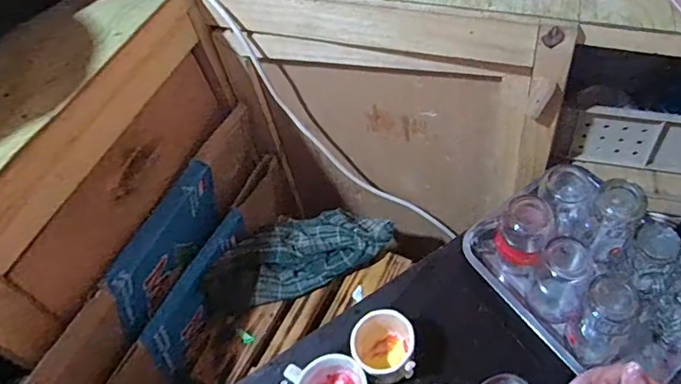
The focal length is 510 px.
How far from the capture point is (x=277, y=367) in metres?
0.758

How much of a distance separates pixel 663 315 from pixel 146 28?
806mm

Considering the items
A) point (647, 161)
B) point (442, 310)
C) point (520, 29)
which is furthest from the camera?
point (647, 161)

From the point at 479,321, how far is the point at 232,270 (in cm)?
43.4

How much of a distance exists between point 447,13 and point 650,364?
21.93 inches

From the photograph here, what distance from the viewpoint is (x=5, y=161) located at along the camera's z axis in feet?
2.037

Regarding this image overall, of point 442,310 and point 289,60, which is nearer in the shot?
point 442,310

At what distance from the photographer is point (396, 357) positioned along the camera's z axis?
69.7 cm

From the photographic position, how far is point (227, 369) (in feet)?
2.960

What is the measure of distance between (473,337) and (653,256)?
275 millimetres

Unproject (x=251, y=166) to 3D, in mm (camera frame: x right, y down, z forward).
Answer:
(-160, -54, 1029)

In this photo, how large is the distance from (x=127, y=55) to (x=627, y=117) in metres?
0.765

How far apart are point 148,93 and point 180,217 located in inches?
7.86

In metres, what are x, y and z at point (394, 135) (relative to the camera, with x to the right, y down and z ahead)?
(0.108, -0.108, 0.959)

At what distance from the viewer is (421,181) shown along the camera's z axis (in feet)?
3.450

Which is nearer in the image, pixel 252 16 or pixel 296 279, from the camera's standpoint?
pixel 252 16

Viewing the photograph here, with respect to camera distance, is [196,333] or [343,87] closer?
[196,333]

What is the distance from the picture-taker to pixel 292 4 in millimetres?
771

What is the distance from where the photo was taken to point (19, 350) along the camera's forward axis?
2.227 feet

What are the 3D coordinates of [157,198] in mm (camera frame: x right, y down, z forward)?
(-263, 5, 837)

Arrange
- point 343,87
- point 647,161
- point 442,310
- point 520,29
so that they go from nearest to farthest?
point 520,29 → point 442,310 → point 647,161 → point 343,87

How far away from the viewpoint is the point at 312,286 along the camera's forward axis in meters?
0.911

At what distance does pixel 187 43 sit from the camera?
33.02 inches
